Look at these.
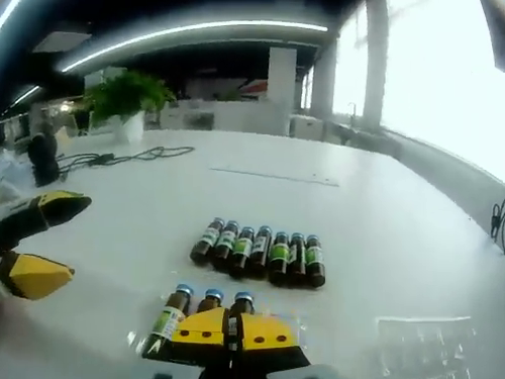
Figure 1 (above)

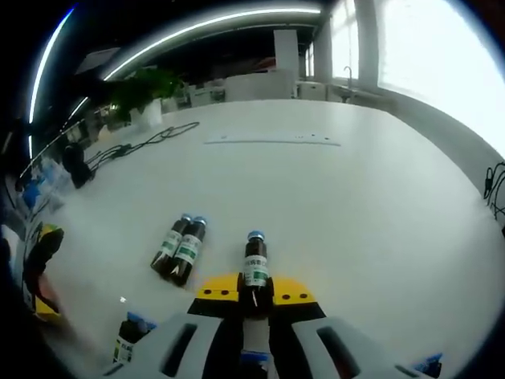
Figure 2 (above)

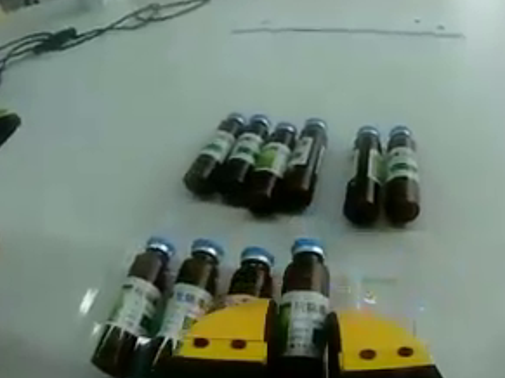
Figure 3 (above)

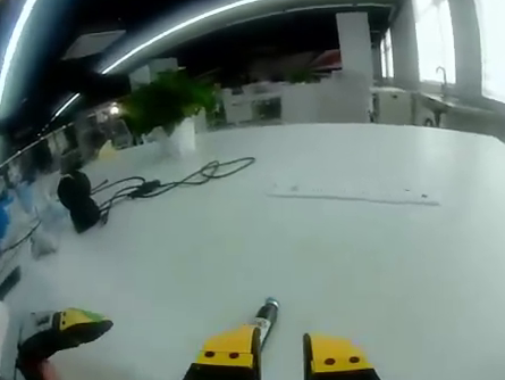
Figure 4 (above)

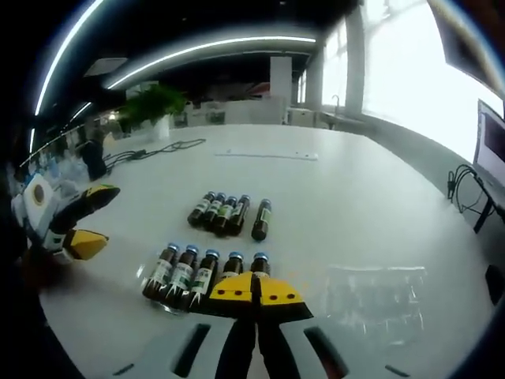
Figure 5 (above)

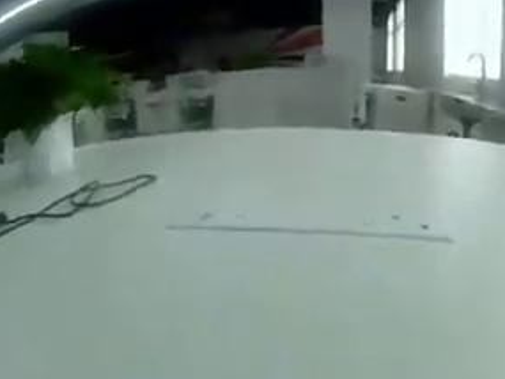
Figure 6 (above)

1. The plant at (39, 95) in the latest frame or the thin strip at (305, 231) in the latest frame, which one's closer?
I'd say the thin strip.
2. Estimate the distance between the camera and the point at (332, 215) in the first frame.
About 31.1 cm from the camera.
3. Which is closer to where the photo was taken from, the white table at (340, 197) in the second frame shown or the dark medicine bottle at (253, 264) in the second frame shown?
The nearer one is the dark medicine bottle.
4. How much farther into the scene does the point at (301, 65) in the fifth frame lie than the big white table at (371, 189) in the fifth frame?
By about 344.6 cm.
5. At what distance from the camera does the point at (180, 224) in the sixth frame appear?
Its depth is about 40.0 cm.
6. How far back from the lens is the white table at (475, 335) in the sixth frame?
Roughly 19.3 cm.
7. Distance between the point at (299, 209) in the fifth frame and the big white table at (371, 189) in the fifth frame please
Straight line: 18.6 cm.
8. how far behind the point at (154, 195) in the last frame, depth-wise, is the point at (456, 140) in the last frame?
Roughly 25.6 cm farther from the camera.
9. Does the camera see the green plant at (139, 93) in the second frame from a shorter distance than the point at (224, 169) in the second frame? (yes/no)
No.
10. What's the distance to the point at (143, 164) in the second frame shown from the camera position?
33.3 cm or so.
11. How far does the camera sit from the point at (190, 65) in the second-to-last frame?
About 330.9 cm from the camera.
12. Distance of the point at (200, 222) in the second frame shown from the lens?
That's 15.9 cm.
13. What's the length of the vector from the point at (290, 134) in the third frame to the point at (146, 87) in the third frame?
The distance is about 19.2 cm.
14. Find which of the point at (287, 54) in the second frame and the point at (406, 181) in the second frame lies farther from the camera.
The point at (287, 54) in the second frame, by depth.
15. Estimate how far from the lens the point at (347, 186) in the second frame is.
Estimated at 20.1 cm.
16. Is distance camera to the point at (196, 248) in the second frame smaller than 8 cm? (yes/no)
No.
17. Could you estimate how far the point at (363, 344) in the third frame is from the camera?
It's 8.5 cm away.
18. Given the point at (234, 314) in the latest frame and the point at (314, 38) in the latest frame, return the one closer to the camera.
The point at (234, 314) in the latest frame sits closer.
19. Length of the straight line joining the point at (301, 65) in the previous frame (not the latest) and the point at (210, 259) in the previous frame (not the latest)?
About 544.5 cm.
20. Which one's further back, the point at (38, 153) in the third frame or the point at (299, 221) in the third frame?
The point at (38, 153) in the third frame, I'd say.
